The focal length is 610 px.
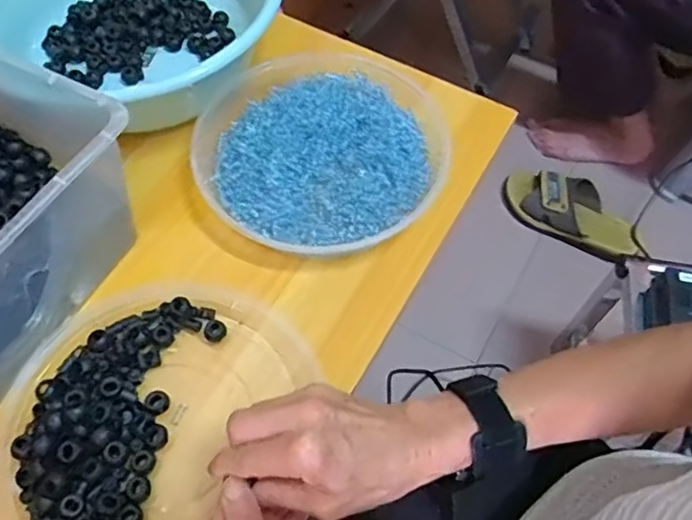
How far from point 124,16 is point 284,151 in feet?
0.840

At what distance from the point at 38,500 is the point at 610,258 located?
0.960 metres

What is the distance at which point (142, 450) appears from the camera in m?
0.434

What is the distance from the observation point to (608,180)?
1.190 m

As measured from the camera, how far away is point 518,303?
3.441ft

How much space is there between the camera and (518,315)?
3.400ft

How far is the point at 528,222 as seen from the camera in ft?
3.658

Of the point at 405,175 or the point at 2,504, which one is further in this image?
the point at 405,175

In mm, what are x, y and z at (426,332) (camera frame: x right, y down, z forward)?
(134, 122, 1021)

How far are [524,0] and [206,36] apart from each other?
787 mm

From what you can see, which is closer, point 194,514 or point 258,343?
point 194,514

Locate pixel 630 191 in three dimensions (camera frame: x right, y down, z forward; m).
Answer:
(0.553, -0.133, 1.184)

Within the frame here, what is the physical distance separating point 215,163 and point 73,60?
0.688ft

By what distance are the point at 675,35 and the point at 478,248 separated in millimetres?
448

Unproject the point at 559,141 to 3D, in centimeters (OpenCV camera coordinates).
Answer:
(41.7, -23.1, 118.9)

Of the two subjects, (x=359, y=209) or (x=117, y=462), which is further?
(x=359, y=209)

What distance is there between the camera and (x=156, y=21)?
647mm

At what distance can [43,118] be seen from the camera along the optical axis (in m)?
0.499

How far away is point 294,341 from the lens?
48.8cm

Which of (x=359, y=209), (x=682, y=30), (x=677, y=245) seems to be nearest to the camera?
(x=359, y=209)

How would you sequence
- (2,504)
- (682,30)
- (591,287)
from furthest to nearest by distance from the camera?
(591,287), (682,30), (2,504)

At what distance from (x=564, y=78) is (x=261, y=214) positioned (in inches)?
36.72

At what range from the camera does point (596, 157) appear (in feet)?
3.875
